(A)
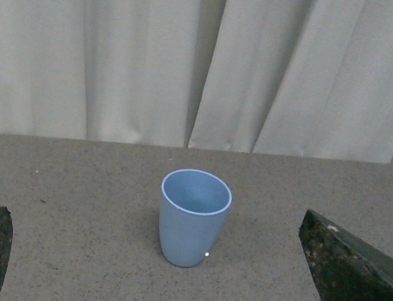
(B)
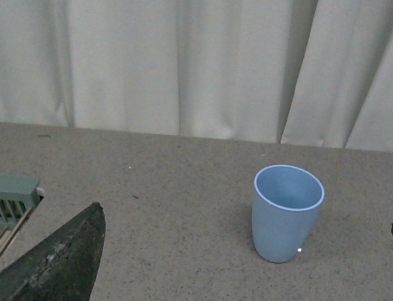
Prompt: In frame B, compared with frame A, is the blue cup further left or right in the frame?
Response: Right.

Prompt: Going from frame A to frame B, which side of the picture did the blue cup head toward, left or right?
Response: Right.

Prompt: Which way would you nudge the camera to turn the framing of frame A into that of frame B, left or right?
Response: Left.

